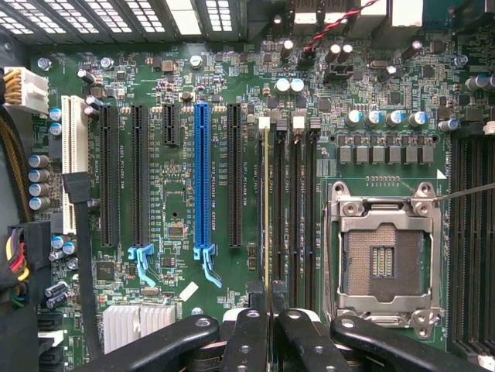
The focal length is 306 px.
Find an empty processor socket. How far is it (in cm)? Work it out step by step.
Pixel: (383, 259)
Endpoints: (338, 261), (441, 258)
Size in pixels = sqrt((441 - 338)^2 + (261 - 258)^2) = 103 px
True size ≈ 6.7 cm
Depth = focal length * true size / size in pixels = 306 * 6.7 / 103 = 19.9 cm
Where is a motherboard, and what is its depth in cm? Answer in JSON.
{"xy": [178, 256], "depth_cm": 20.1}
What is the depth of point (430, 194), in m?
0.196
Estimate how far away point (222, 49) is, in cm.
19.7
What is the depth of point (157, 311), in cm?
19.7
